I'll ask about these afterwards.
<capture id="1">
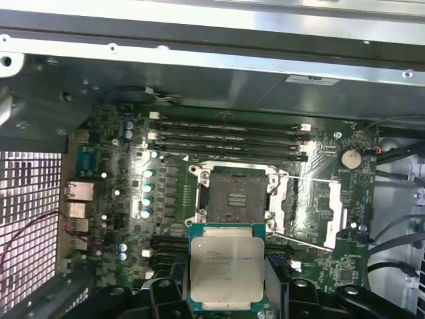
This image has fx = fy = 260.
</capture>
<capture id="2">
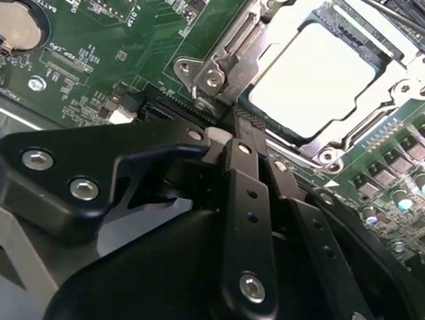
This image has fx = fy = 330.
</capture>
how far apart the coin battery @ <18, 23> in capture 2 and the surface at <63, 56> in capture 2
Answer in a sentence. Measured in 3D, the distance from the coin battery @ <18, 23> in capture 2 to the surface at <63, 56> in capture 2 is 21 mm.
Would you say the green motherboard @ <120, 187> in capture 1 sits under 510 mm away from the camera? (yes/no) Yes
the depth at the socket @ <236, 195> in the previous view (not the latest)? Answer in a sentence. The socket @ <236, 195> in the previous view (not the latest) has a depth from the camera of 270 mm.
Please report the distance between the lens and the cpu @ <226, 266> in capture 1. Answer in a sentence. Along the camera's viewing axis, the cpu @ <226, 266> in capture 1 is 152 mm out.
